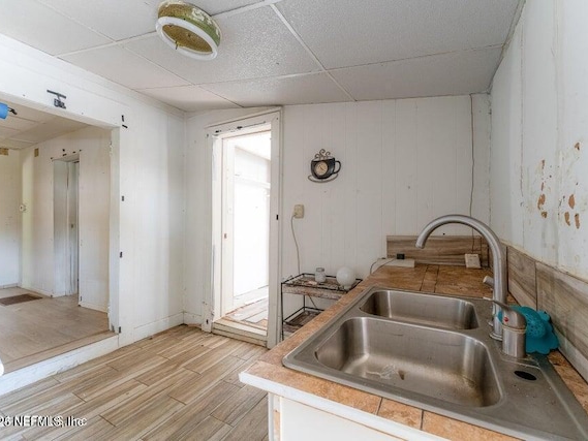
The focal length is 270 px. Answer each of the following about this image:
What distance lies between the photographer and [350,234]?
2.50m

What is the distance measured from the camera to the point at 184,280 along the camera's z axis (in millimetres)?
3298

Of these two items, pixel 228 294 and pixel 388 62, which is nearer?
pixel 388 62

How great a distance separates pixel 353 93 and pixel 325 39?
2.54ft

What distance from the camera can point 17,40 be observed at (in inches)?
75.1

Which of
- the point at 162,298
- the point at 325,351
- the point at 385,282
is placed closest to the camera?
the point at 325,351

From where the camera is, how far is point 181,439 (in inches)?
61.2

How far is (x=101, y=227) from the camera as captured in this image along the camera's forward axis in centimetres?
363

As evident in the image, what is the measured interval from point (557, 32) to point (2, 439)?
316cm

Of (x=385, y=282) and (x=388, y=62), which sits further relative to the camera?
(x=388, y=62)

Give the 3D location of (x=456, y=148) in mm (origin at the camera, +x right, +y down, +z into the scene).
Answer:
(1333, -593, 2166)

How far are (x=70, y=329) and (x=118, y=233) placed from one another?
3.98 ft

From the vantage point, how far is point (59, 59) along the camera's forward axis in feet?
6.95

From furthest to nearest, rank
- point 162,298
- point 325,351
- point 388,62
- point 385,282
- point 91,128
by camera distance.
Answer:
1. point 91,128
2. point 162,298
3. point 388,62
4. point 385,282
5. point 325,351

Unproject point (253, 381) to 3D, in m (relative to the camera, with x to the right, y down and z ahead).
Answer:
(-0.09, 0.37, 0.63)

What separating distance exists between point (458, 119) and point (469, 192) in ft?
2.00

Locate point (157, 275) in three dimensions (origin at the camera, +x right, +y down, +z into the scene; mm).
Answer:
(-1485, 599, 3005)

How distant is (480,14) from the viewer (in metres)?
1.35

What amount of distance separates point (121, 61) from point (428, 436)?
8.95ft

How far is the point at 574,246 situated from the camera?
2.30 ft

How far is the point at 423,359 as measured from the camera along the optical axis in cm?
90

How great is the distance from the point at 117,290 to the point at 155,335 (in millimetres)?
657

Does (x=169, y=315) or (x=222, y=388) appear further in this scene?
(x=169, y=315)
